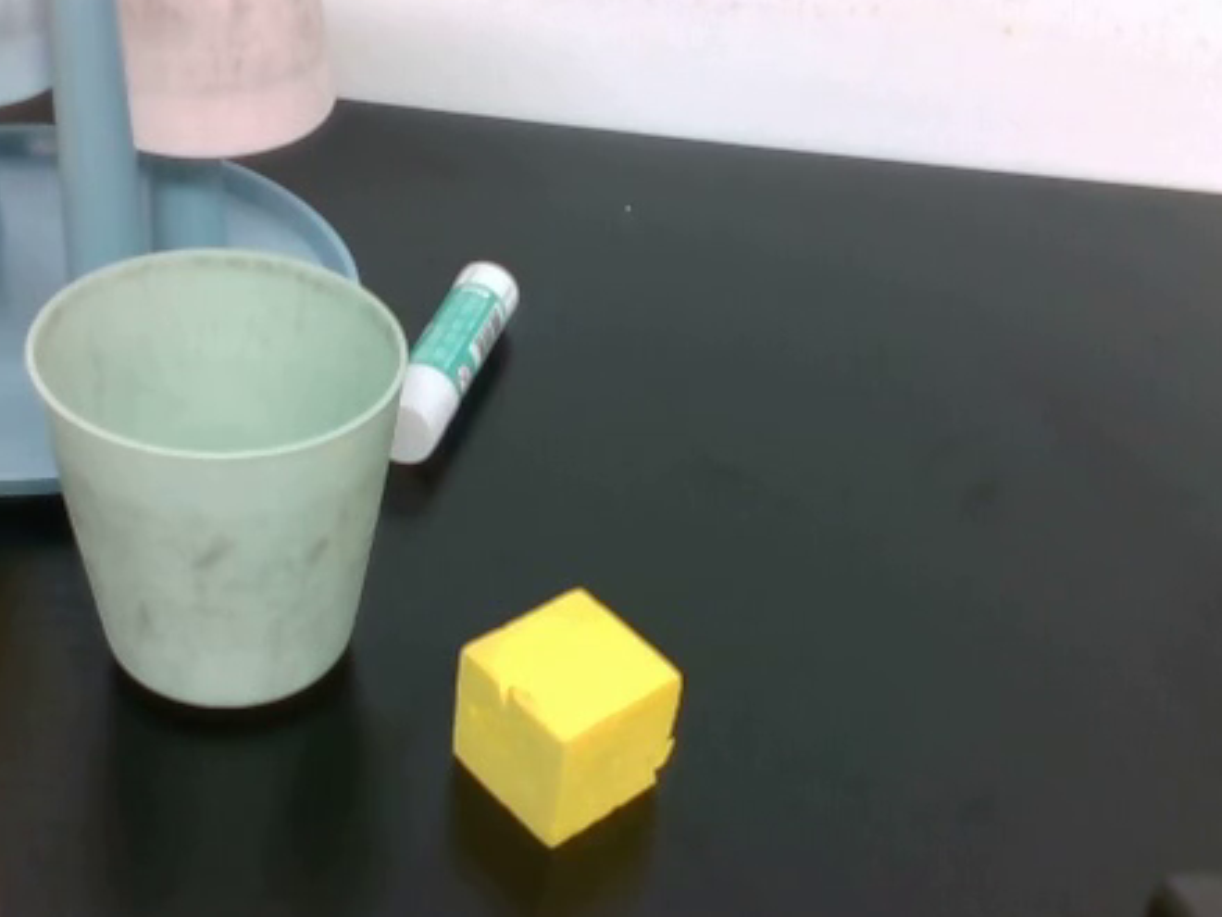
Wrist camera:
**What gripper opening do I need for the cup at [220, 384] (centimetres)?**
About 7.3cm

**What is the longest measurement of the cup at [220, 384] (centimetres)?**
About 10.7cm

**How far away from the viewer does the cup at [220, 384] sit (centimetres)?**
About 41.5cm

